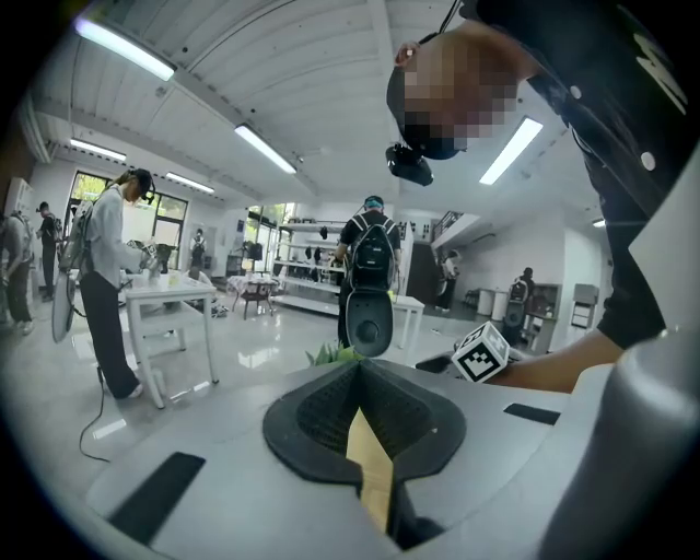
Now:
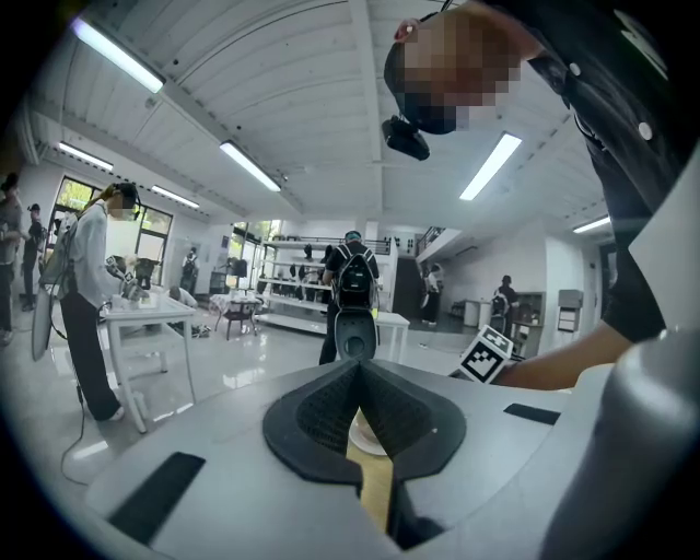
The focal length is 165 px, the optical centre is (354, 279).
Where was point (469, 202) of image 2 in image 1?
[489, 187]
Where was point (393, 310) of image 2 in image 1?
[407, 294]
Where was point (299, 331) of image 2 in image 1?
[313, 312]
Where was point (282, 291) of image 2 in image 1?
[297, 273]
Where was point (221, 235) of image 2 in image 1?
[236, 219]
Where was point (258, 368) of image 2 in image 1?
[273, 347]
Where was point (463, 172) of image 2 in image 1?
[483, 155]
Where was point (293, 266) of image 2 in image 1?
[309, 248]
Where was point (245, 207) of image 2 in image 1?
[260, 190]
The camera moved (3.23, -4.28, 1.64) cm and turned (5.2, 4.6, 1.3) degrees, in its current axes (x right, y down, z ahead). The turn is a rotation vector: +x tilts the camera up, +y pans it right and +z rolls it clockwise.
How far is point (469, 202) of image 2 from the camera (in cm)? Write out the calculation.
Match in image 1: (489, 187)
Lens distortion: too large to triangulate
Depth ≈ 260.9 cm
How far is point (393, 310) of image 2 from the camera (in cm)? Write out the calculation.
Match in image 1: (407, 294)
Lens distortion: small
Corrected for the turn = (407, 294) rotated by (-5.2, -4.6, -1.3) degrees = (394, 308)
Parallax in y = 308 - 310 = -2 px, too small to triangulate
Depth ≈ 527.5 cm
